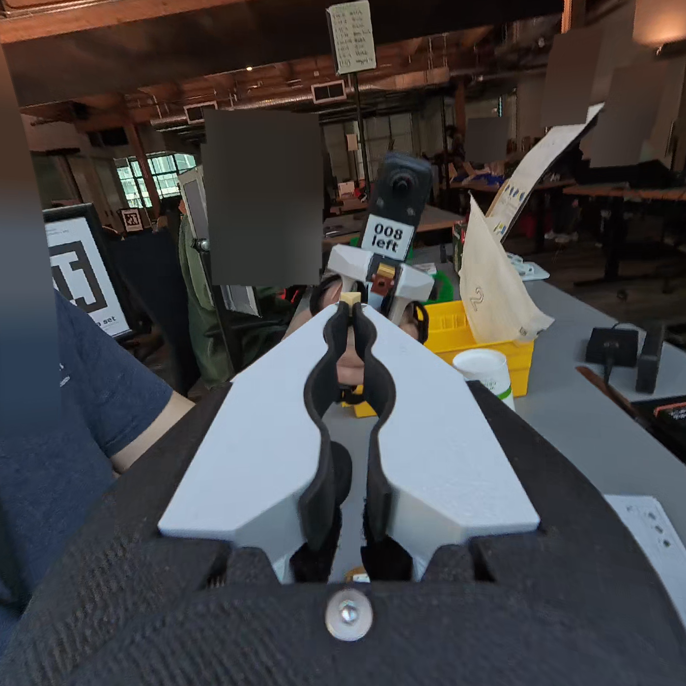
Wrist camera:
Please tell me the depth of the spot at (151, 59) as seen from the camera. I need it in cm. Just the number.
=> 454.5
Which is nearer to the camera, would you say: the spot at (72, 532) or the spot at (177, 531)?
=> spot at (177, 531)
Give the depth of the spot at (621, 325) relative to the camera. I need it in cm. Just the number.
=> 76.1
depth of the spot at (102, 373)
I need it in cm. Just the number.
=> 40.1
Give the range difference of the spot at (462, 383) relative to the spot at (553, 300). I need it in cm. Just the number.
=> -88.4
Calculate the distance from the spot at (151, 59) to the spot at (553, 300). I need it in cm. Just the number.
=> 544.4
